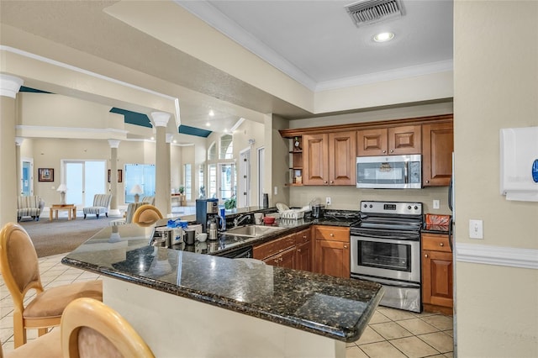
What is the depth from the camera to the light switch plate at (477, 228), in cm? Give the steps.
Edge pixels: (476, 219), (476, 239)
Physical size parallel to the image plane ≈ 12.1 cm
Size in the image = 239 - 219 = 20 px
Focal length ≈ 310 px
Depth = focal length × physical size / size in the image = 310 × 12.1 / 20 = 187.6 cm
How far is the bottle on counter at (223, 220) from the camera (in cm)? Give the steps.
Edge pixels: (222, 207), (223, 231)
Physical size parallel to the image plane ≈ 23.9 cm
Size in the image = √((223 - 222)² + (231 - 207)²) = 24 px
Depth = focal length × physical size / size in the image = 310 × 23.9 / 24 = 308.7 cm
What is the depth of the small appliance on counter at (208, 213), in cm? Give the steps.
Edge pixels: (205, 198), (205, 231)
Physical size parallel to the image plane ≈ 31.1 cm
Size in the image = 231 - 198 = 33 px
Depth = focal length × physical size / size in the image = 310 × 31.1 / 33 = 292.2 cm
